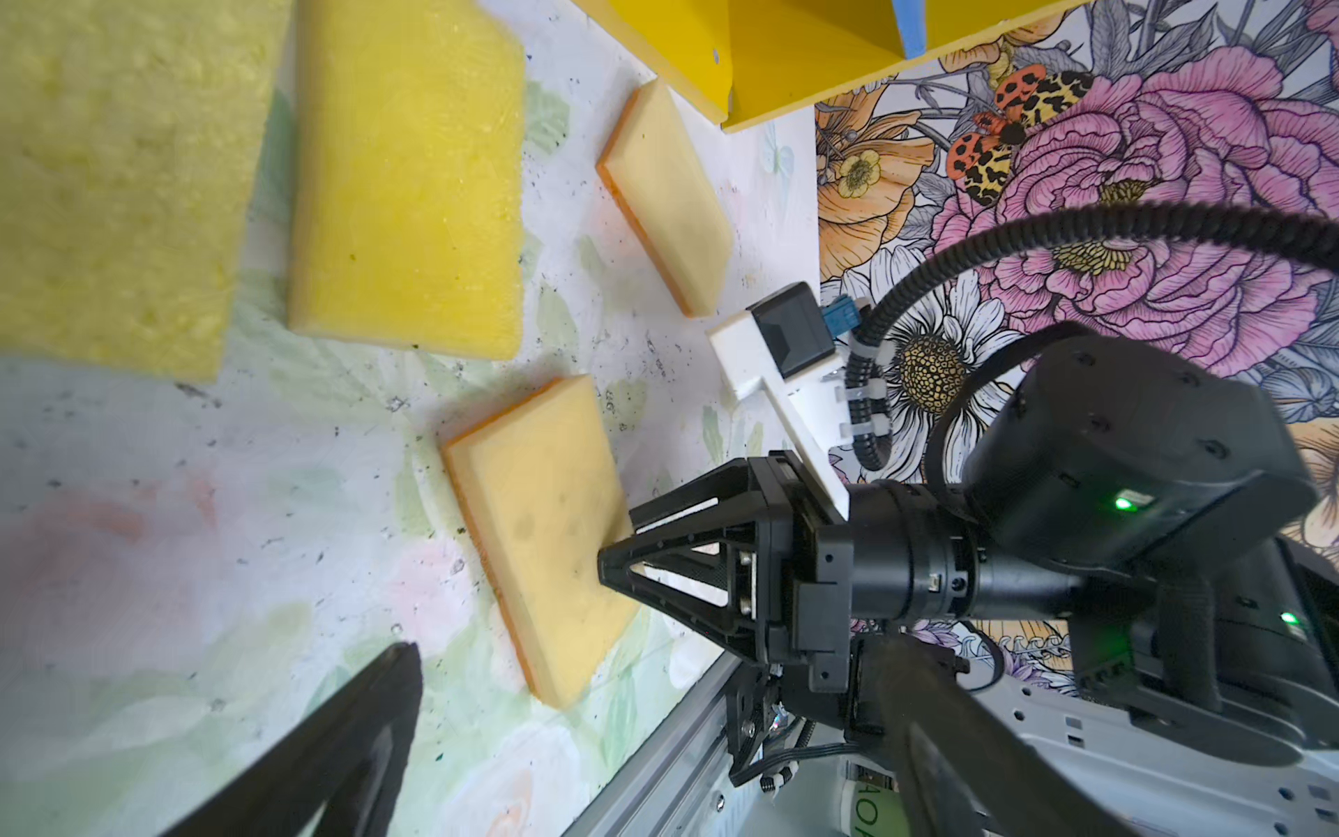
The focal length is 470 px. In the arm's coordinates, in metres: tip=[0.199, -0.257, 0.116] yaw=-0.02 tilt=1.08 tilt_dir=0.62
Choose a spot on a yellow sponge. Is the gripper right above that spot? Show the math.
Yellow sponge: pixel (411, 71)
Going straight down, the gripper lands at: (374, 589)
Offset right in the image ~ -0.009 m, after correcting for the viewing angle (in raw pixels, the point is right of the landing spot)
Offset up in the image ~ 0.151 m
Image right, in the arm's axes = (cos(yaw), sin(yaw)) = (cos(-0.02), sin(-0.02)) = (1.000, -0.020)
Image up, in the arm's axes = (-sin(yaw), cos(yaw)) = (0.020, 1.000)
Move = offset right * image right + offset up * image up = -0.009 * (1.000, -0.020) + 0.151 * (0.020, 1.000) = (-0.006, 0.151) m
New position = tip + move = (0.199, -0.257) + (-0.006, 0.151) = (0.193, -0.106) m
Length of the move = sqrt((-0.006)**2 + 0.151**2) = 0.151 m
Lined up (within 0.02 m)? 0.151 >= 0.02, so no
